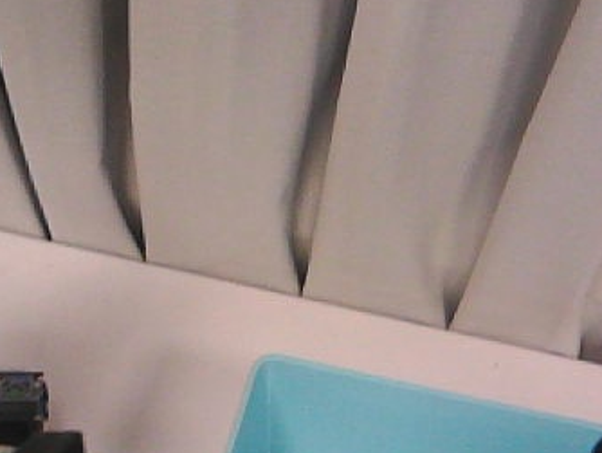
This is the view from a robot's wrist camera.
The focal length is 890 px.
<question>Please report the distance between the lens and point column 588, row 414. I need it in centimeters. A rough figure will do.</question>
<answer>64cm</answer>
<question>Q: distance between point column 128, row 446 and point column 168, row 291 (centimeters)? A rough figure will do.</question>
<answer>14cm</answer>
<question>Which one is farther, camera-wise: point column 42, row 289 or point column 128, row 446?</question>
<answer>point column 42, row 289</answer>
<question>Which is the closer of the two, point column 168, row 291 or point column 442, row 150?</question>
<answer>point column 442, row 150</answer>
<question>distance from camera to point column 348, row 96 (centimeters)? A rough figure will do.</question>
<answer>53cm</answer>
